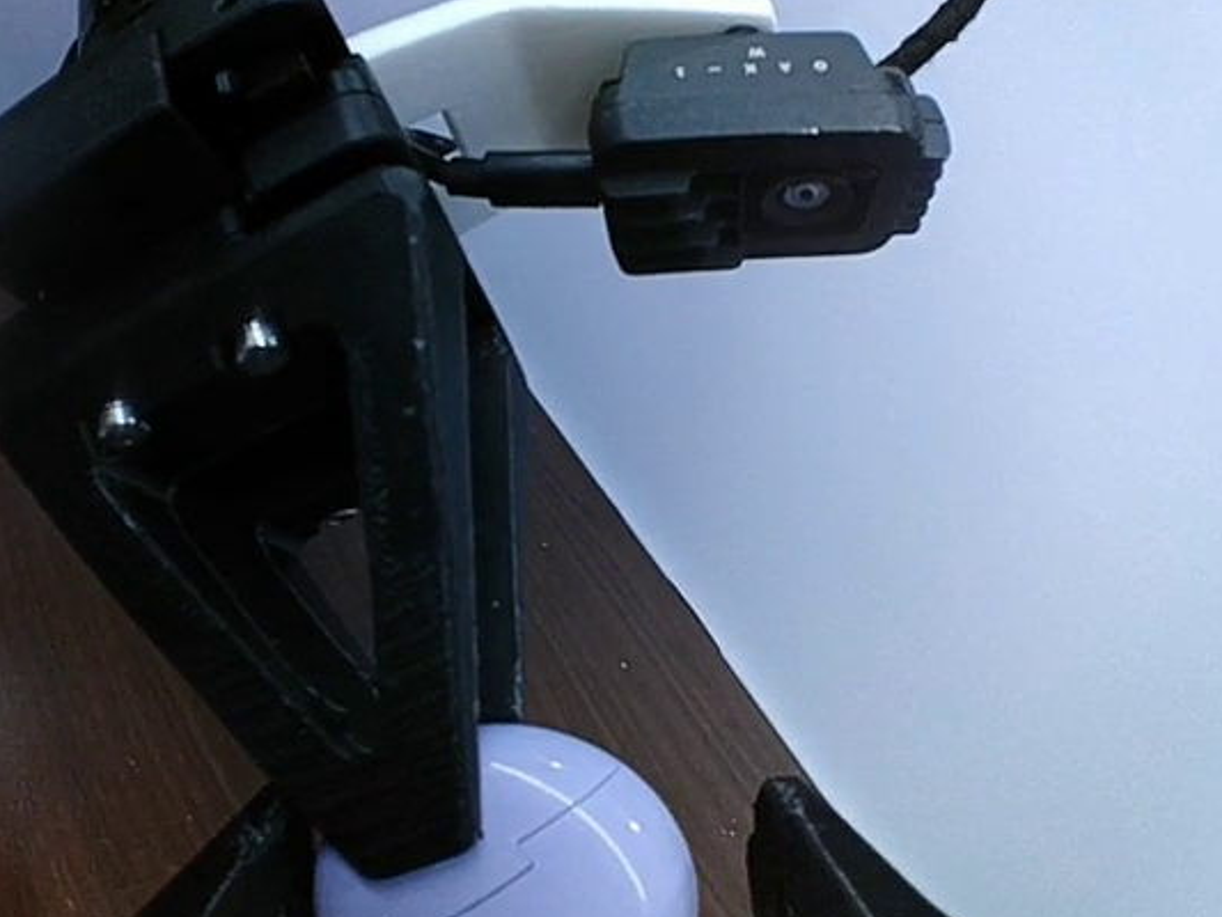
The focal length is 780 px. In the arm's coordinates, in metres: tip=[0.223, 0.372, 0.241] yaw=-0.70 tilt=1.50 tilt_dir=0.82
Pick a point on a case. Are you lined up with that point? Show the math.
Case: at (555, 886)
Going straight down, the gripper lands at: (532, 826)
Error right in the picture ≈ -0.003 m
Error up in the picture ≈ -0.013 m
Picture right, in the arm's axes = (cos(yaw), sin(yaw)) = (cos(-0.70), sin(-0.70)) = (0.765, -0.644)
Picture up, in the arm's axes = (-sin(yaw), cos(yaw)) = (0.644, 0.765)
Move = error right × picture right + error up × picture up = -0.003 × (0.765, -0.644) + (-0.013) × (0.644, 0.765) = (-0.011, -0.008) m
Goal = tip + move = (0.223, 0.372) + (-0.011, -0.008) = (0.212, 0.364) m
Length of the move = √((-0.011)² + (-0.008)²) = 0.014 m
Lined up (within 0.02 m)? 0.014 < 0.02, so yes
